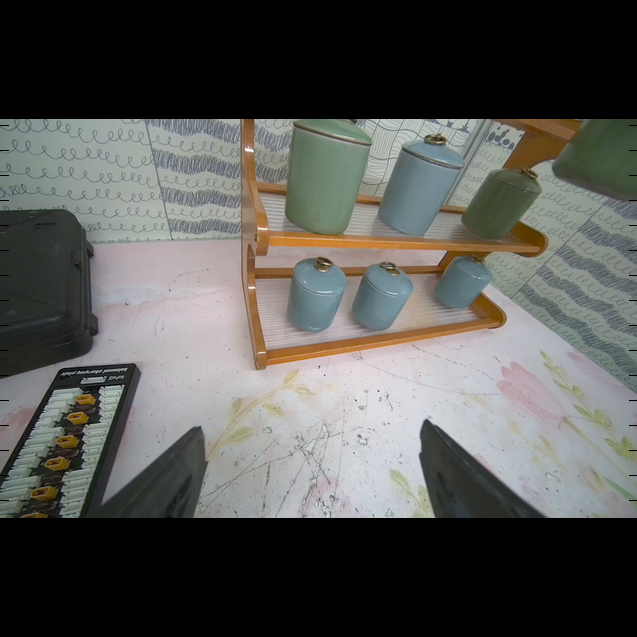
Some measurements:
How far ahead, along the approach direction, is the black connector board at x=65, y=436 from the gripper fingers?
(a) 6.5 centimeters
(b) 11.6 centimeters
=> a
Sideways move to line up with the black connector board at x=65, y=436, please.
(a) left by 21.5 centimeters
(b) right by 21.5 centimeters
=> a
